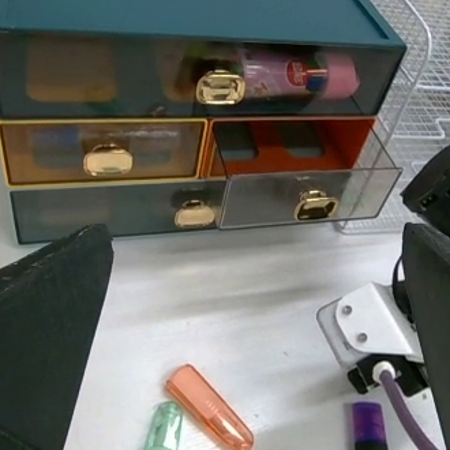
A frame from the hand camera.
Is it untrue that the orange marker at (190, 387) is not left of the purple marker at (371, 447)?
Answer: Yes
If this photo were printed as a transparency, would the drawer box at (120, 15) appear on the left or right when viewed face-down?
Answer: Right
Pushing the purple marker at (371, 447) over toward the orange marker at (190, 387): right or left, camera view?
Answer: Left
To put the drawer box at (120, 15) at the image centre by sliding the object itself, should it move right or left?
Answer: Right
